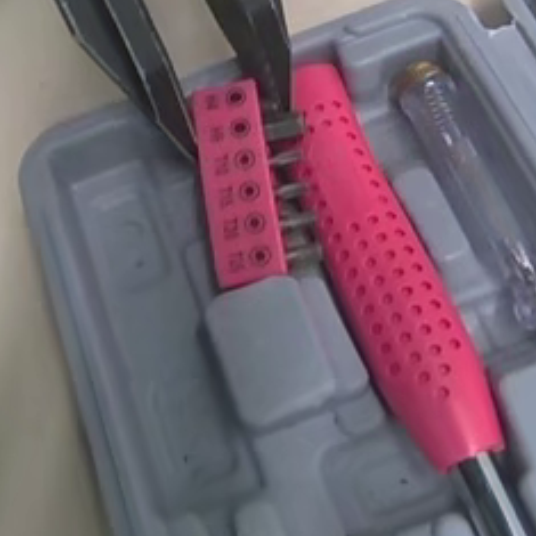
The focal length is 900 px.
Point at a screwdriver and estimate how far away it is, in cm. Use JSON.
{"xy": [407, 327], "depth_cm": 18.7}
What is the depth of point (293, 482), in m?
0.182
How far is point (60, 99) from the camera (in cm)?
25.0
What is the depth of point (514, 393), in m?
0.181
